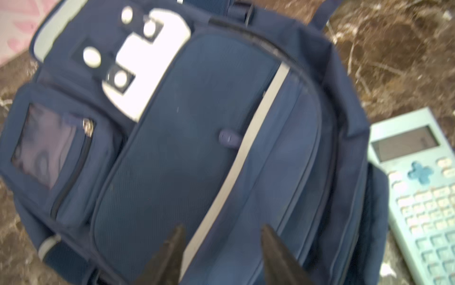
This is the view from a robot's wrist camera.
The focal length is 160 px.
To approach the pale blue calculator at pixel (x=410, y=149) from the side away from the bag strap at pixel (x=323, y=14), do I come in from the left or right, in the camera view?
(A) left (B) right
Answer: B
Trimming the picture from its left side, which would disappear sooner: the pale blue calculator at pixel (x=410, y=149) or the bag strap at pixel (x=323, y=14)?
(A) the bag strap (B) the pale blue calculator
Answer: A
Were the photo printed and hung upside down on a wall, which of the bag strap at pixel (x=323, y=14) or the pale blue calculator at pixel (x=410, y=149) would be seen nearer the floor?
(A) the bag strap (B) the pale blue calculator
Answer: A
